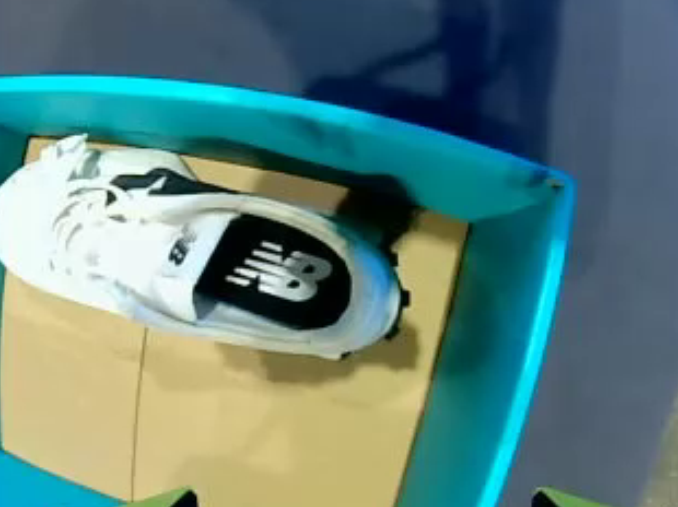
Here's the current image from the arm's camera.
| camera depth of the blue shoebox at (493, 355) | 22.1 centimeters |
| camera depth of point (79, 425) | 31.3 centimeters |
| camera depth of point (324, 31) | 32.2 centimeters |
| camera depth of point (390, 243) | 31.6 centimeters |
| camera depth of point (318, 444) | 31.5 centimeters |
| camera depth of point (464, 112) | 32.2 centimeters |
